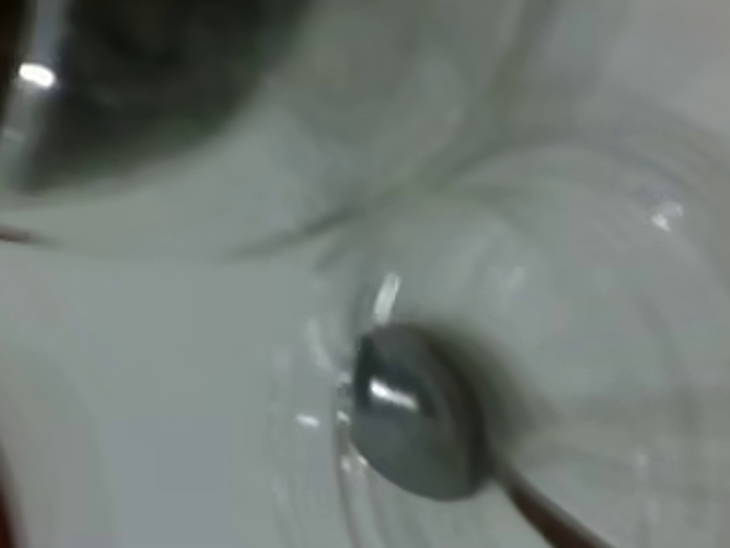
Prompt: What's the distance from my viewpoint to point (433, 189)? Report lengths in centimetres.
Response: Point (433, 189) sits about 21.7 centimeters away.

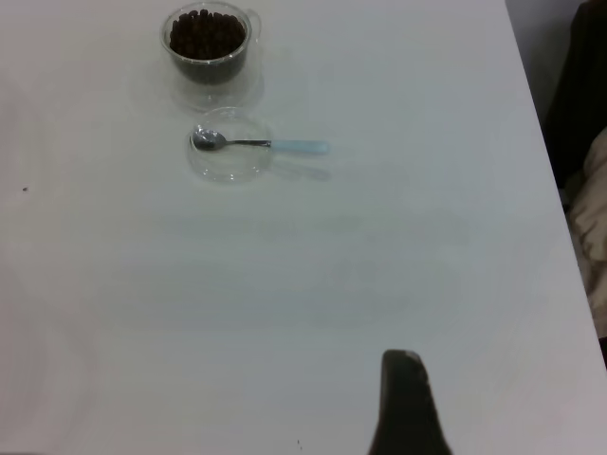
Prompt: What's the distance from my viewpoint to point (333, 407)? Report lengths in centimetres.
Response: Point (333, 407) sits about 45.5 centimeters away.

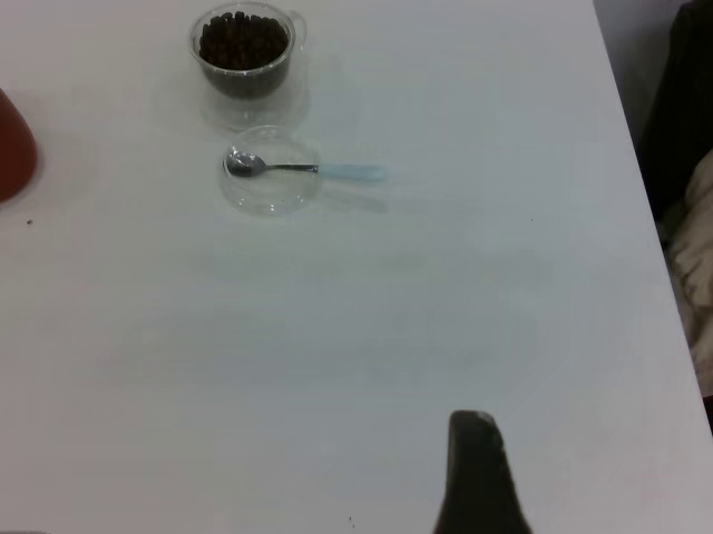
Prompt: What's the distance from my viewpoint to point (476, 344)? Report lengths in centimetres.
Response: Point (476, 344) sits about 50.4 centimeters away.

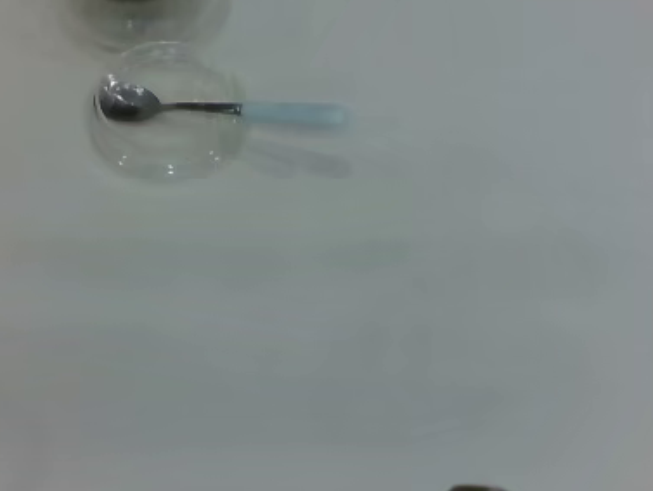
Prompt: What's the distance from my viewpoint to point (551, 340)? Report lengths in centimetres.
Response: Point (551, 340) sits about 51.8 centimeters away.

